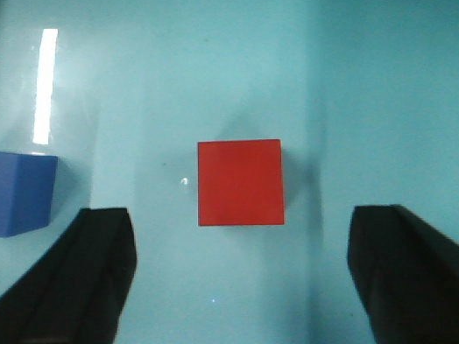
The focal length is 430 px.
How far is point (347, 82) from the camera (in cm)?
21.9
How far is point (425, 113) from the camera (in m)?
0.215
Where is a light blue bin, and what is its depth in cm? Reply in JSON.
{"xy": [409, 55], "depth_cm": 22.0}
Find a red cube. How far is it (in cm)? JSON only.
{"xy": [240, 182], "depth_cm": 17.8}
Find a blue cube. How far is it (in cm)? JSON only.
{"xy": [2, 191], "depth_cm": 18.5}
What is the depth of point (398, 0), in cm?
22.4
